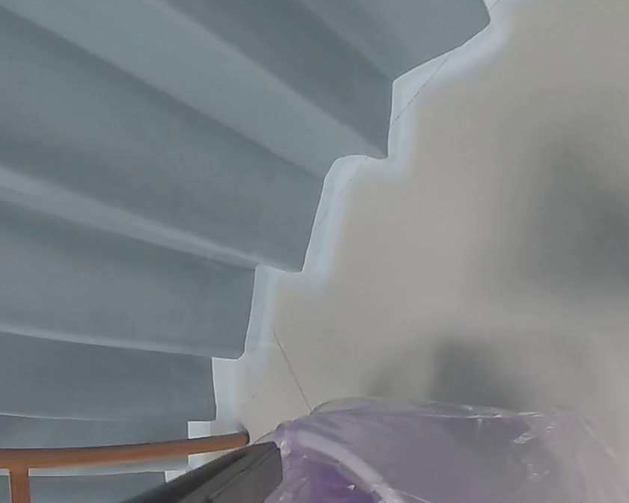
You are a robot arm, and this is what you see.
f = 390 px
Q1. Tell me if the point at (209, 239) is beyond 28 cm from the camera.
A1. yes

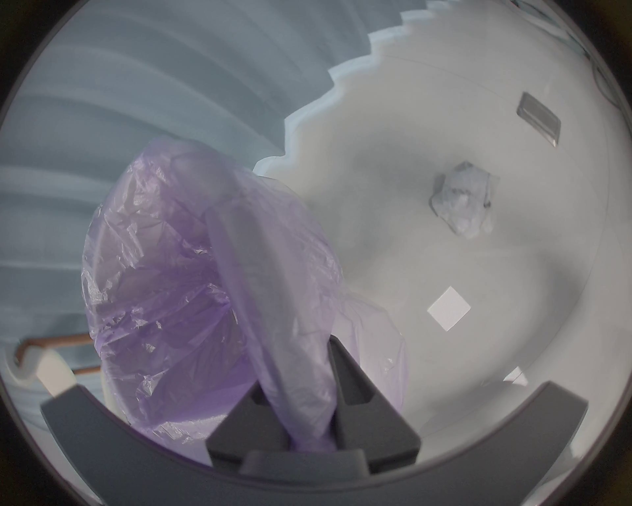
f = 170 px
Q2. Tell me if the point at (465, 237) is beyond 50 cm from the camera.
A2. no

